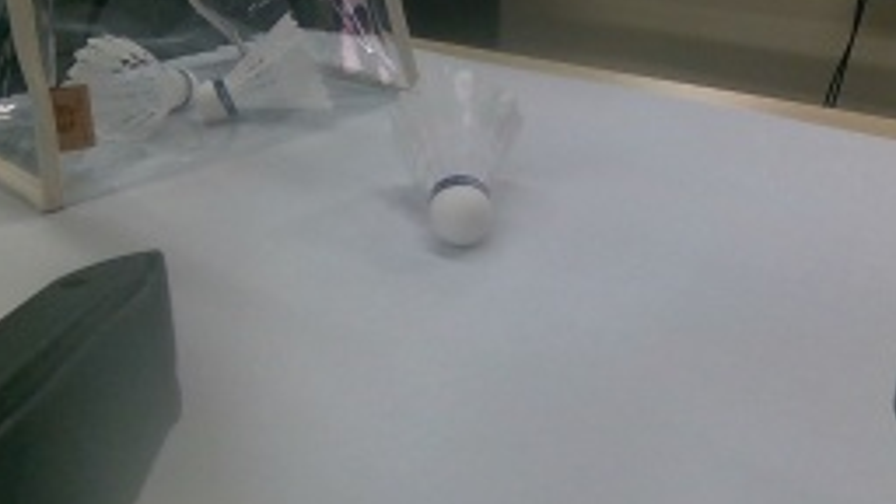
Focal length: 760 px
Q: Is the shuttlecock near (456, 117) more than 10 centimetres in width? Yes or no?
A: no
Q: So how far away from us is the shuttlecock near (456, 117) in this picture?
A: 33 centimetres
